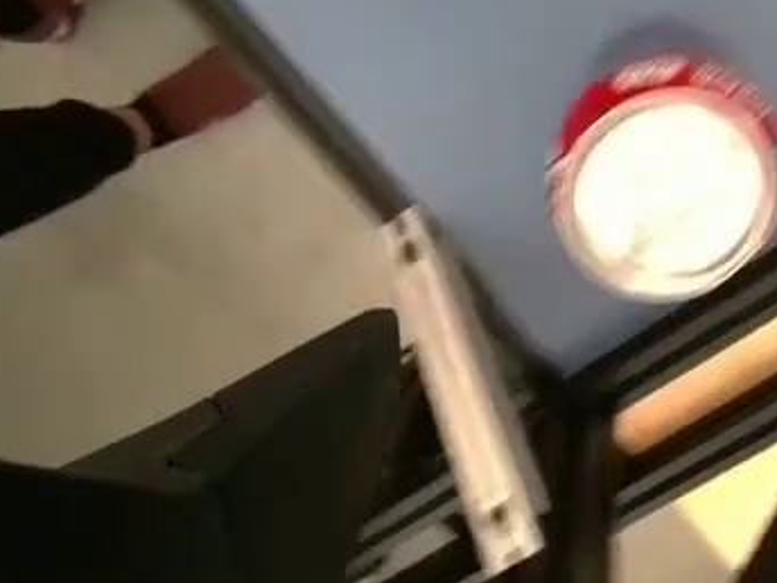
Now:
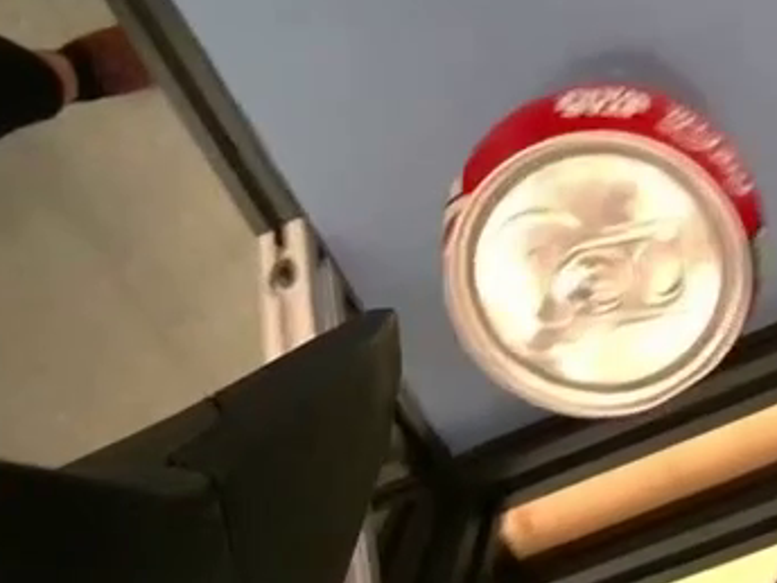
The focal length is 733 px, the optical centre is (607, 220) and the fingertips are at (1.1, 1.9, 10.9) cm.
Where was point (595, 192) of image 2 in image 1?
[655, 139]
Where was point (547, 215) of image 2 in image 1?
[625, 161]
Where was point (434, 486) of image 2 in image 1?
[557, 405]
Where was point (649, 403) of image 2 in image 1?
[717, 283]
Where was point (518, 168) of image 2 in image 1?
[598, 131]
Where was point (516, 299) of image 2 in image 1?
[611, 228]
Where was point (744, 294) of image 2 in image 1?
out of view
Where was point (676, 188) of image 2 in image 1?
[713, 124]
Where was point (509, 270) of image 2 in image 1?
[604, 206]
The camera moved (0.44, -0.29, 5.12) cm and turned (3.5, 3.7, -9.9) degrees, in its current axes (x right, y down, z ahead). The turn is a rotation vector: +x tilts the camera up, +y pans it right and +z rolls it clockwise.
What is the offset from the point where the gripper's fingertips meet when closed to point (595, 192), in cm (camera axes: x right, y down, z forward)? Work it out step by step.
In image 1: (655, 139)
Lens distortion: small
Corrected for the turn = (655, 139) rotated by (-3.5, -3.7, 9.9) degrees = (617, 189)
Shift in x = 617 - 595 = 22 px
Pixels from centre = 617 - 607 = 10 px
Depth = (focal length · move right - pixels from centre · move ahead) / shift = (733 · 0.44 - 10 · 5.12) / 22 = (322.52 - 51.2) / 22 = 271.32 / 22 = 12.3 cm
Right of the camera = (x - centre x) · depth / focal length = (595 - 607) · 12.3 / 733 = -0.2 cm
Down from the camera = (y - centre y) · depth / focal length = (192 - 220) · 12.3 / 733 = -0.5 cm
Offset = (right, down, depth) - fingertips = (-0.2, -0.5, 12.3) - (1.1, 1.9, 10.9) = (-1.3, -2.4, 1.4) cm
Between the fingers? no
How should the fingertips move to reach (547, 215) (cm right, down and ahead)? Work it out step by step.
In image 1: (625, 161)
Lens distortion: small
Corrected for the turn = (625, 161) rotated by (-3.5, -3.7, 9.9) degrees = (584, 206)
Shift in x = 584 - 547 = 37 px
Pixels from centre = 584 - 607 = -23 px
Depth = (focal length · move right - pixels from centre · move ahead) / shift = (733 · 0.44 - (-23) · 5.12) / 37 = (322.52 - (-117.76)) / 37 = 440.28 / 37 = 11.9 cm
Right of the camera = (x - centre x) · depth / focal length = (547 - 607) · 11.9 / 733 = -1.0 cm
Down from the camera = (y - centre y) · depth / focal length = (215 - 220) · 11.9 / 733 = -0.1 cm
Offset = (right, down, depth) - fingertips = (-1.0, -0.1, 11.9) - (1.1, 1.9, 10.9) = (-2.1, -2.0, 1.0) cm
Between the fingers? no
